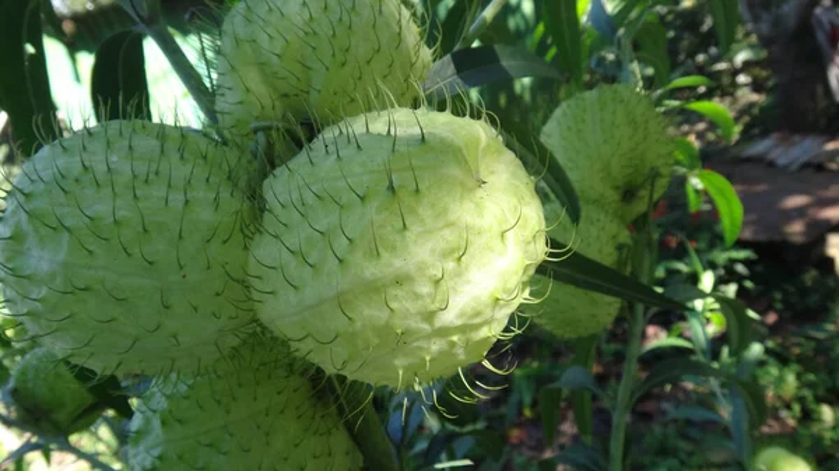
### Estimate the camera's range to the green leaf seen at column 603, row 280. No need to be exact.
0.28 m

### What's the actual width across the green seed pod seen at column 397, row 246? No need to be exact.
0.06 m

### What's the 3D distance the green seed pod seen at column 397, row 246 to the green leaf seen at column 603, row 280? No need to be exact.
0.11 m

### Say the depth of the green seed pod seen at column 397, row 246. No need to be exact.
0.19 m

